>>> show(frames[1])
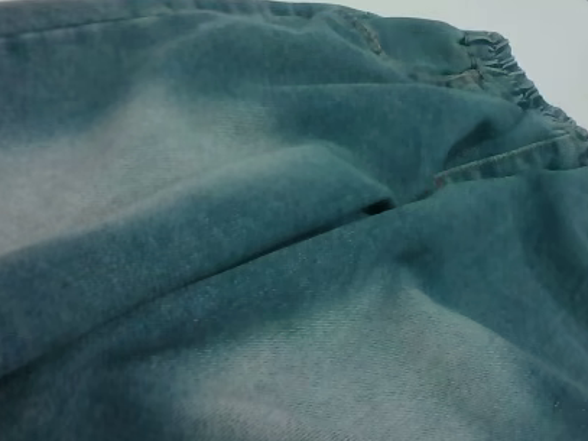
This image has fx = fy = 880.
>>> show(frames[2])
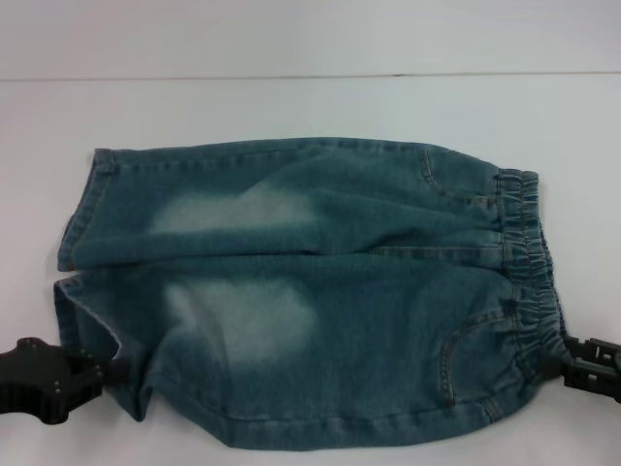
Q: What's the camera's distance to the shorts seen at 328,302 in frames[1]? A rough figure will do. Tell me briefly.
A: It's 32cm away.
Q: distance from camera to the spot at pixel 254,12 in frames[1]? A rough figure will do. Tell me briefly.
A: It's about 47cm away.
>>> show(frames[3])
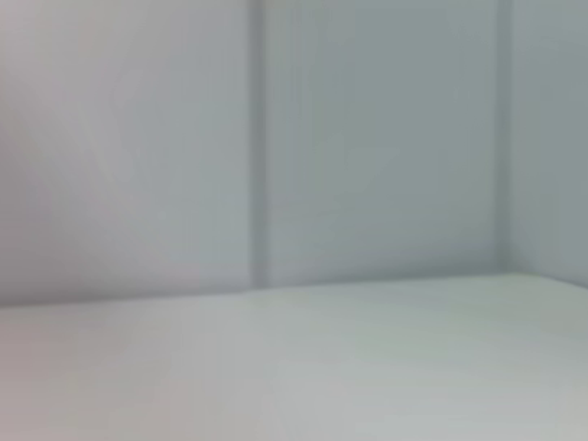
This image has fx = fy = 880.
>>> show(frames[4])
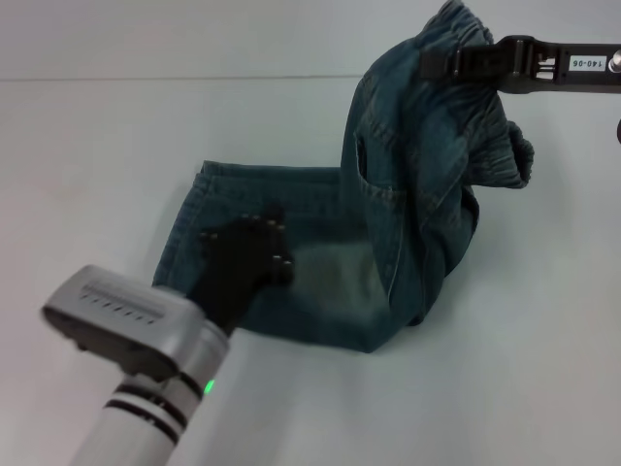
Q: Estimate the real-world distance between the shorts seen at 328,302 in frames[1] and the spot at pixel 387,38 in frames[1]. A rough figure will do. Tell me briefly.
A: Around 24cm.
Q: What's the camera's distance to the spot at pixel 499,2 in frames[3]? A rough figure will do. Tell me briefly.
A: Its depth is about 115cm.
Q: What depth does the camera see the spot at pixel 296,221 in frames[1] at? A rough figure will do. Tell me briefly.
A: 31cm.
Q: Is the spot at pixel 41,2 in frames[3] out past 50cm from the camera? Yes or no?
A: yes
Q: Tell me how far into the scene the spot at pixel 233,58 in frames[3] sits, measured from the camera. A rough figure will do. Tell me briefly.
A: Roughly 102cm.
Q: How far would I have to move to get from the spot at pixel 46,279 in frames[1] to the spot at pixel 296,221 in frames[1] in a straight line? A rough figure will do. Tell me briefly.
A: 10cm
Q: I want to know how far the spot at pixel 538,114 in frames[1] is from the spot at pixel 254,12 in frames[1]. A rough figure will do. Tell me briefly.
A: Around 17cm, point to point.
